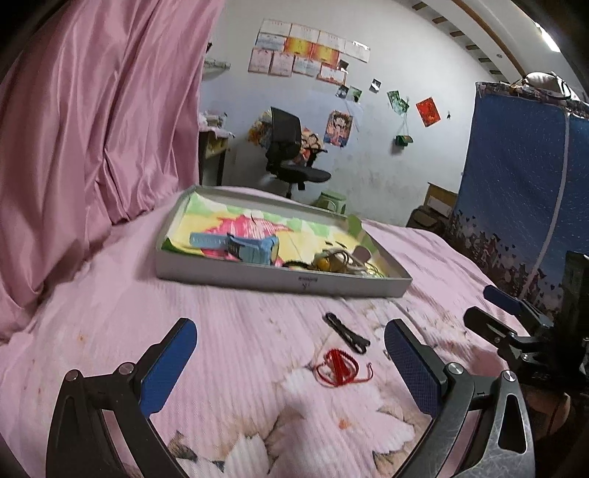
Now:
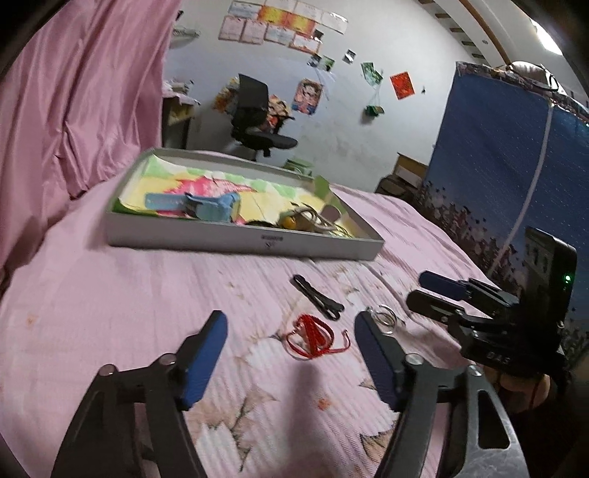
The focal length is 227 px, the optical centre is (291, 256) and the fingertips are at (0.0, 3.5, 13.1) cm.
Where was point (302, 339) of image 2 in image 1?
[330, 370]
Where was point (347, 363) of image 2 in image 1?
[368, 391]
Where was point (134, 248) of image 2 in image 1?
[182, 282]
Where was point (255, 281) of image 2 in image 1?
[292, 318]
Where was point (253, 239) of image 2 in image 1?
[291, 280]
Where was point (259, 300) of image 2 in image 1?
[295, 335]
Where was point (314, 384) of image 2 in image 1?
[337, 407]
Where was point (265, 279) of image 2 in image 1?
[301, 316]
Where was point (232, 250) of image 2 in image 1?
[271, 289]
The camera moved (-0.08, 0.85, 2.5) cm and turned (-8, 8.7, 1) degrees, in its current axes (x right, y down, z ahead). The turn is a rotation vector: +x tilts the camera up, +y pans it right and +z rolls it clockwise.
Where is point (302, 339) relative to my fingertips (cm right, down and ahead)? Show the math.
In image 1: (330, 370)
Lens distortion: too large to triangulate
Depth by eye ≈ 14.4 cm
Right of the camera ≈ 0.8 cm
Down from the camera ≈ 5.6 cm
Offset = (right, down, depth) - fingertips = (0.8, 5.6, 14.4) - (0.0, 3.5, 13.1) = (0.8, 2.1, 1.3) cm
Between the fingers? no
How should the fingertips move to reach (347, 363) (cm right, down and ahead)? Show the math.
In image 1: (368, 391)
Lens distortion: too large to triangulate
Depth by eye ≈ 13.5 cm
Right of the camera ≈ 3.7 cm
Down from the camera ≈ 7.1 cm
Offset = (right, down, depth) - fingertips = (3.7, 7.1, 13.5) - (0.0, 3.5, 13.1) = (3.7, 3.6, 0.4) cm
Between the fingers? no
